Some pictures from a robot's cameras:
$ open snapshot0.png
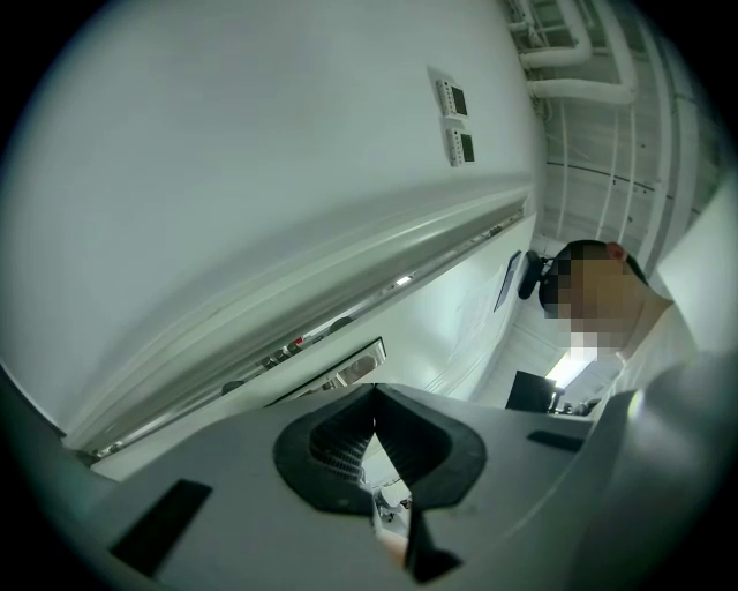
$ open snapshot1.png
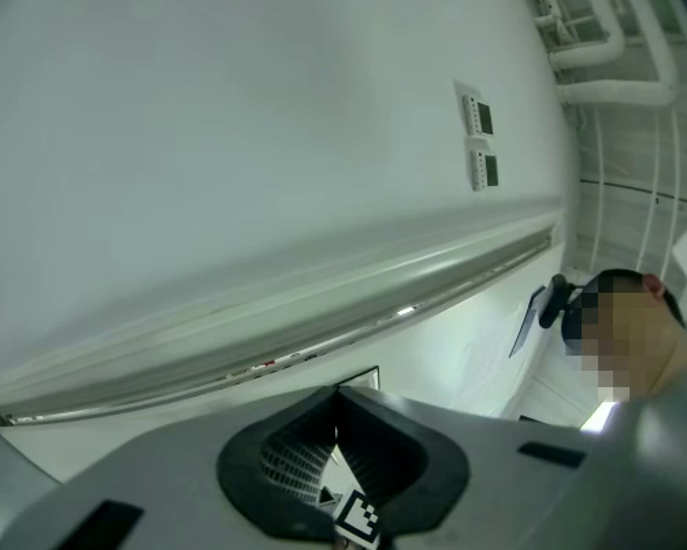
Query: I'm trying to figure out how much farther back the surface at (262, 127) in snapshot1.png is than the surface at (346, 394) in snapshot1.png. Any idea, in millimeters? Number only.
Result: 128
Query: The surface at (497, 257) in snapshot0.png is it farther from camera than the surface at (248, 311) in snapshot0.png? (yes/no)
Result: yes
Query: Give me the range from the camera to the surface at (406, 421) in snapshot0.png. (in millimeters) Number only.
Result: 74
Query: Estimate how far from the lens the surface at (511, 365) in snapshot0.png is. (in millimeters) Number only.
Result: 1260
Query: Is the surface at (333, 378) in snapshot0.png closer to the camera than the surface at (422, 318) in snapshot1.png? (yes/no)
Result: yes
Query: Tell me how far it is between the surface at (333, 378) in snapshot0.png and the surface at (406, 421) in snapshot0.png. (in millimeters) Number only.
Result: 258
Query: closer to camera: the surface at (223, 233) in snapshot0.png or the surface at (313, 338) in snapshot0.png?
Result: surface at (223, 233) in snapshot0.png
